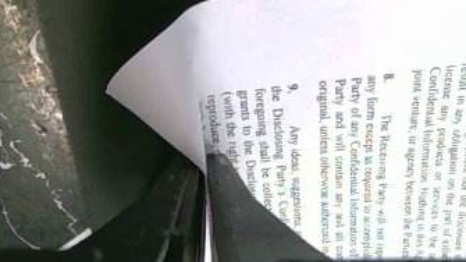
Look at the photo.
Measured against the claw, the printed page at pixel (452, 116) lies right.
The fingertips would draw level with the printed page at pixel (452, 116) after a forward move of 1.4 cm.
